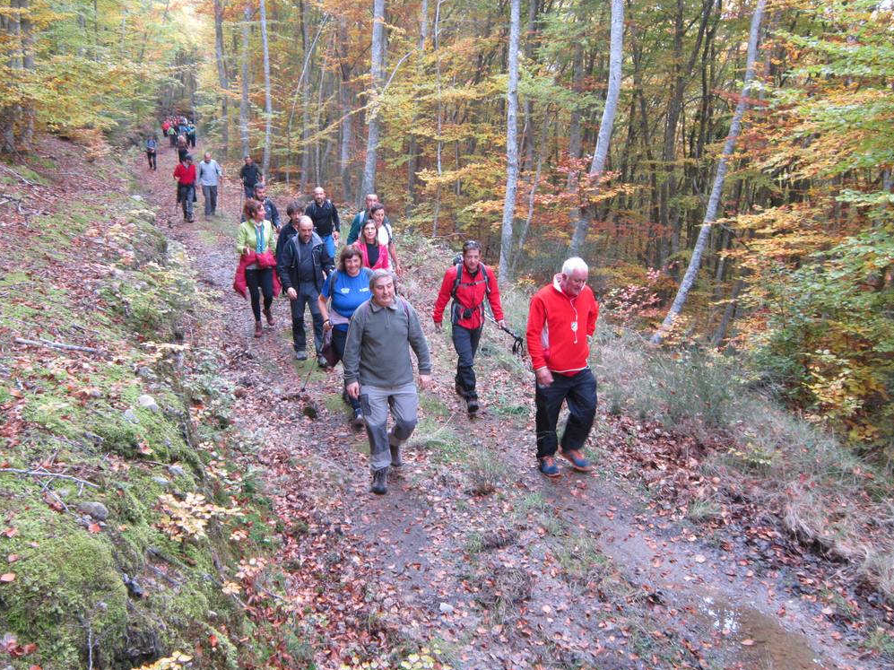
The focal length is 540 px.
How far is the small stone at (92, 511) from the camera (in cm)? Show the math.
Edges: (79, 503), (107, 517)
True size ≈ 17.2 cm
Size in pixels = √((107 - 79)² + (517 - 503)²) = 31 px
Distance from the camera = focal length × true size / size in pixels = 540 × 17.2 / 31 = 299.6 cm
